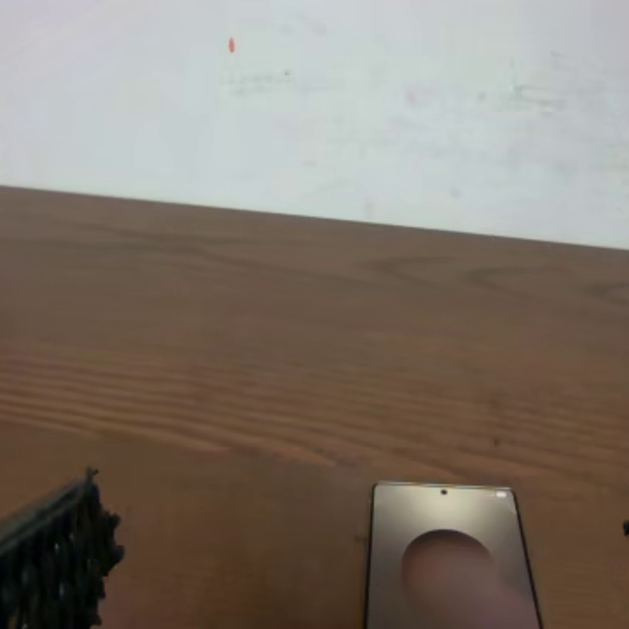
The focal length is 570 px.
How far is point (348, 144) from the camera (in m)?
0.570
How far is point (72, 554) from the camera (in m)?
0.082
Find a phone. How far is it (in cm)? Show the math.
Location: (449, 582)
Endpoints: (369, 555), (526, 555)
Size in the image = 526 - 369 = 157 px
Real size ≈ 7.8 cm
Depth = focal length × real size / size in the image = 570 × 7.8 / 157 = 28.3 cm
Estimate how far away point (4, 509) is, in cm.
27.6
